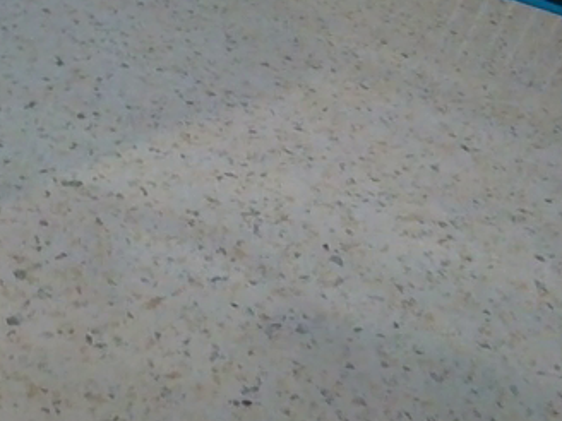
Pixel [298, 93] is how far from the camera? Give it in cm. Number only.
31.7
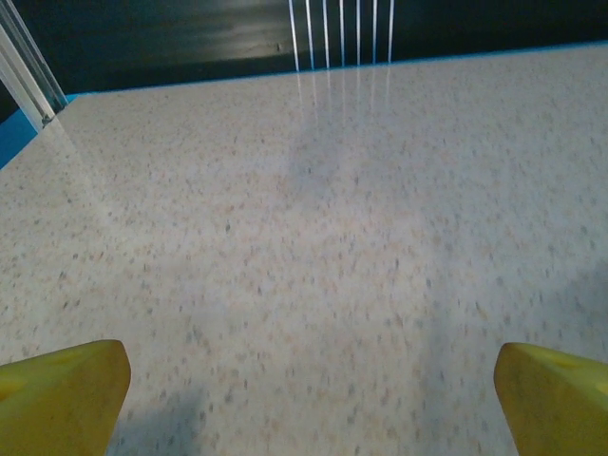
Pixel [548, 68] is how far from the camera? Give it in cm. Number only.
36.3
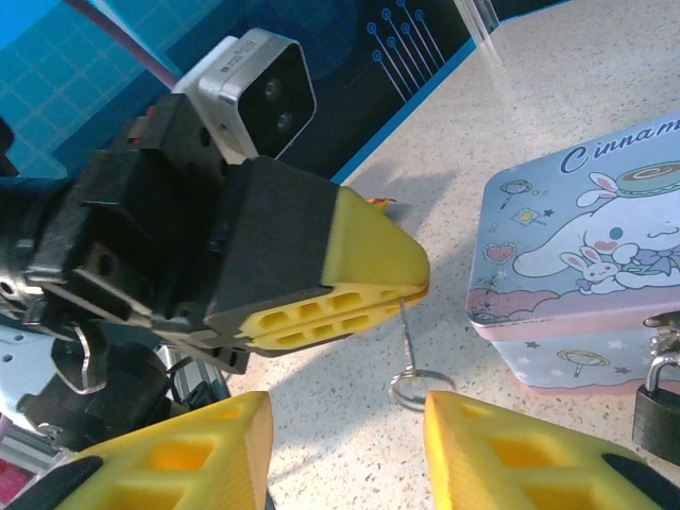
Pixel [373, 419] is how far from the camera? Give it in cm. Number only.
30.3
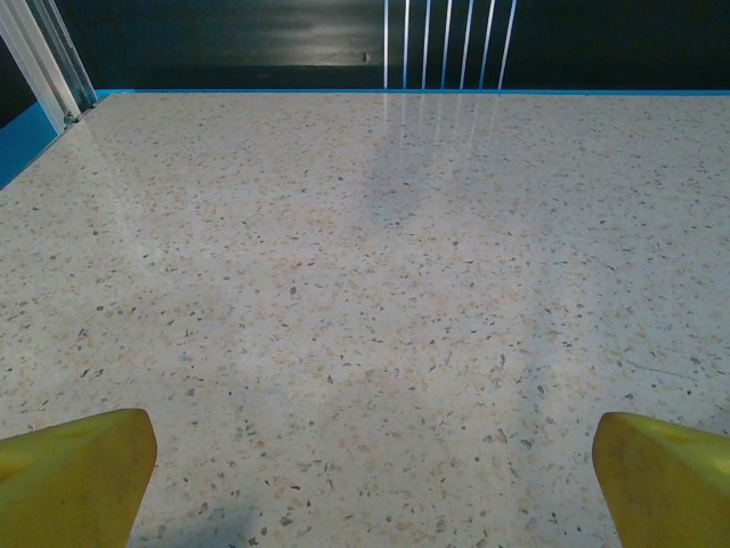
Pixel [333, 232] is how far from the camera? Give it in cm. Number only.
26.6
